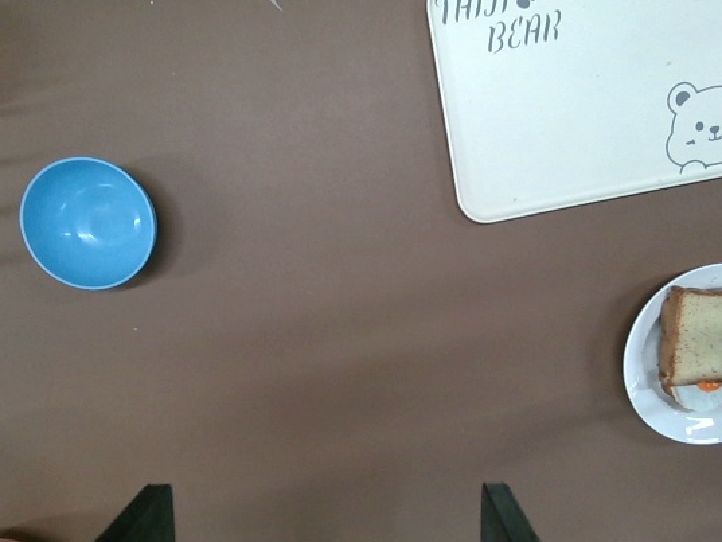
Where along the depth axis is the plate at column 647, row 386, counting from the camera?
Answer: 24 in, roughly.
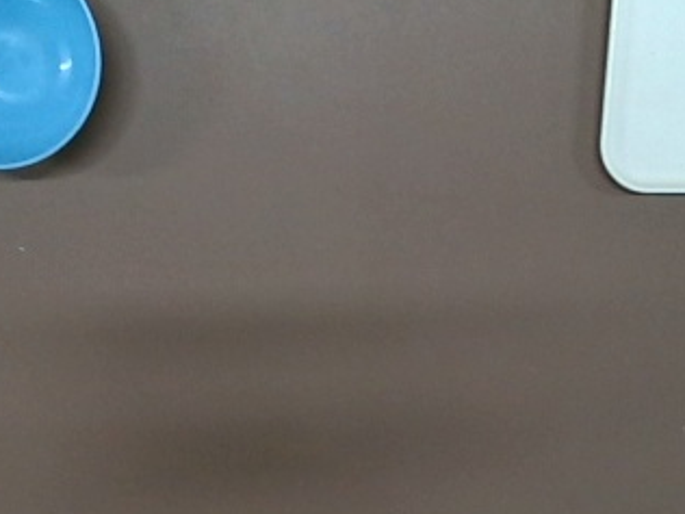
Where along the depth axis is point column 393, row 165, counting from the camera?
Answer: 23 in, roughly.
